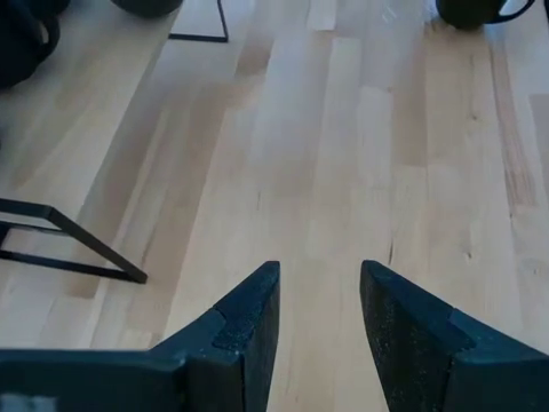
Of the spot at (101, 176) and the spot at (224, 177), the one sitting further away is the spot at (224, 177).
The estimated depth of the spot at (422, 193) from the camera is forty-five centimetres.
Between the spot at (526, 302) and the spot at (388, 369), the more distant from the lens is the spot at (526, 302).
